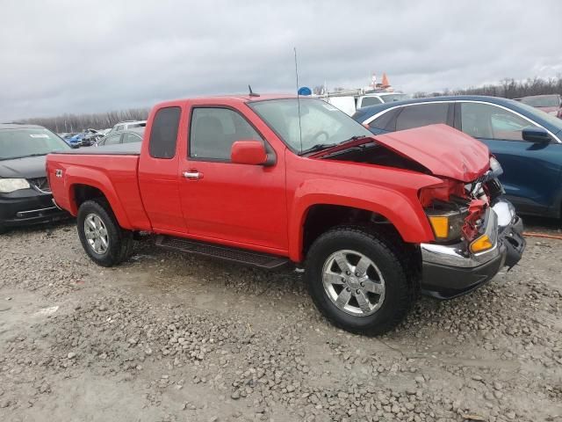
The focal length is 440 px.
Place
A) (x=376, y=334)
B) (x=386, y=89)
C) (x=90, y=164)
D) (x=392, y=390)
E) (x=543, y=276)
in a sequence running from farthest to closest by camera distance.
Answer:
(x=386, y=89) > (x=90, y=164) > (x=543, y=276) > (x=376, y=334) > (x=392, y=390)

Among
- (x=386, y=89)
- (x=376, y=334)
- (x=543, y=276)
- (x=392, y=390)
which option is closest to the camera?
(x=392, y=390)

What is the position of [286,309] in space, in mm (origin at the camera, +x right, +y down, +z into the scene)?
(51, 885, 3982)

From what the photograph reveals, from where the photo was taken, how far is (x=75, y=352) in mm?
3498

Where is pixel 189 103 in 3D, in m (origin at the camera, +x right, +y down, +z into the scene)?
(-0.89, -1.04, 4.30)

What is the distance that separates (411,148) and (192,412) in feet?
7.67

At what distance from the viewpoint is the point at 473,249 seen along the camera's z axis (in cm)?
301

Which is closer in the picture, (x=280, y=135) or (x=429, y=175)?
(x=429, y=175)

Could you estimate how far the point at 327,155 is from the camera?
3648 millimetres

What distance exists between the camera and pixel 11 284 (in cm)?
508

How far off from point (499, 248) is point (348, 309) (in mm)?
1190

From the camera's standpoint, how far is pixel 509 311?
3629 mm

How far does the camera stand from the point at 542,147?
17.2 feet

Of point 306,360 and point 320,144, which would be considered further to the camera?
point 320,144

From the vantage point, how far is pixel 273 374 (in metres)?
3.07

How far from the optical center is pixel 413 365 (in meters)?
3.07

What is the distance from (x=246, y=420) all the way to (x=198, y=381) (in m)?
0.54

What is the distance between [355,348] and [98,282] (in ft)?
9.98

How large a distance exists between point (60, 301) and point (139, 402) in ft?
6.83

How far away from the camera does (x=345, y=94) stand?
15508 mm

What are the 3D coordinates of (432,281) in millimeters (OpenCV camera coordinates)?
(1027, 479, 3016)

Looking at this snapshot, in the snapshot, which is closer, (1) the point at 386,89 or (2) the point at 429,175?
(2) the point at 429,175

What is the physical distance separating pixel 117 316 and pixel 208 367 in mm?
1286
